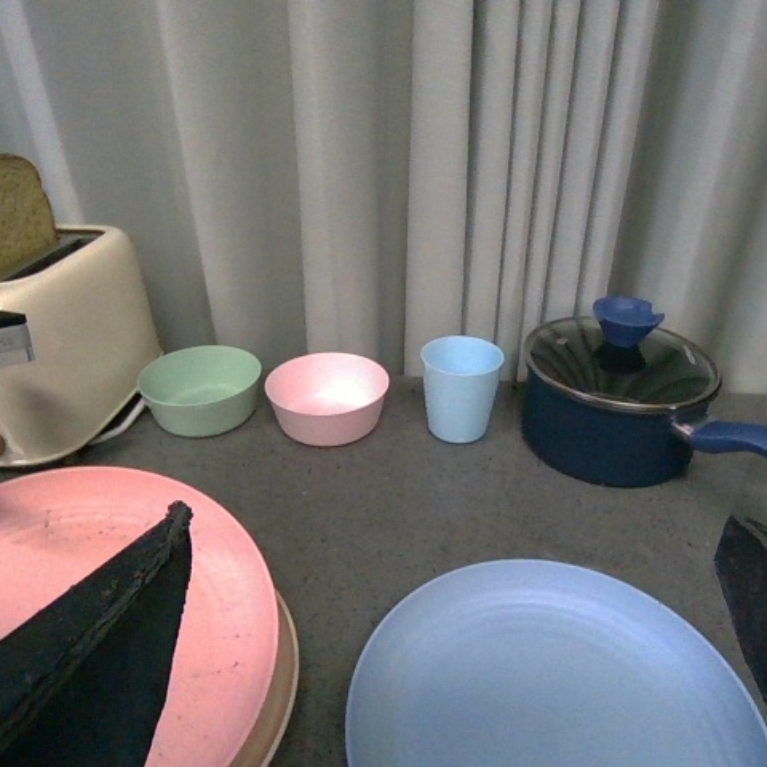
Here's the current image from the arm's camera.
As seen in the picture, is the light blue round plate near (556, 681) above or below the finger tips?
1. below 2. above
1
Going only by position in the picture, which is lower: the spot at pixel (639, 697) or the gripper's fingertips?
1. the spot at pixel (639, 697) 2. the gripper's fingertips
1
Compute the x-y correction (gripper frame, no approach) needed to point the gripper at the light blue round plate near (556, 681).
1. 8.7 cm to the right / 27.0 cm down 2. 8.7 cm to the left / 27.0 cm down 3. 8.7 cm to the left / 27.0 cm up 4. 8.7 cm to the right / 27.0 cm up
1
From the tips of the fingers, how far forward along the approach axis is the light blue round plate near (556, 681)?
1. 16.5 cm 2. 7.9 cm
1
